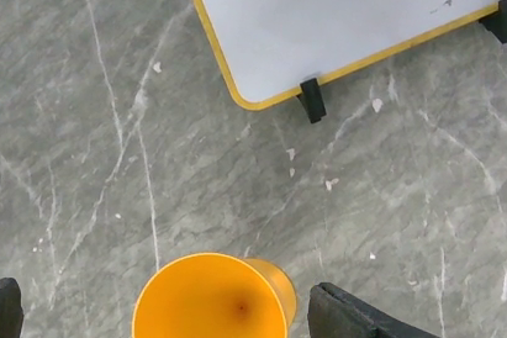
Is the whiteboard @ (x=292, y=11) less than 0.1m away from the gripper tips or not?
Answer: No.
